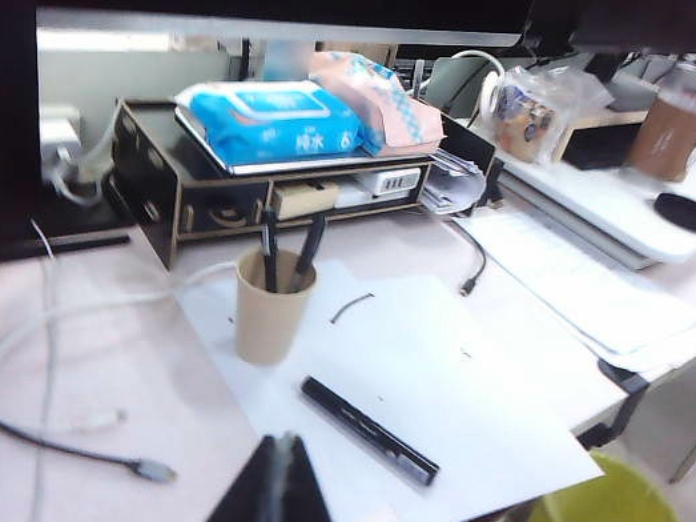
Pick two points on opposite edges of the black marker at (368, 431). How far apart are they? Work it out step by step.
Physical size: about 13.6 cm
Edges: (302, 385), (434, 477)
Size in the image = sqrt((434 - 302)^2 + (477 - 385)^2) = 161 px
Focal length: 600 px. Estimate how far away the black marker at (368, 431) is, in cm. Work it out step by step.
Distance = focal length * physical size / size in the image = 600 * 13.6 / 161 = 50.7 cm
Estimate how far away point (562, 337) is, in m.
0.716
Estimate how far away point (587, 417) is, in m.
0.609
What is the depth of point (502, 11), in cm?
83.0
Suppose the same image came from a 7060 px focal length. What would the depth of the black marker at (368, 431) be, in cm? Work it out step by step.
Distance = focal length * physical size / size in the image = 7060 * 13.6 / 161 = 596.4 cm
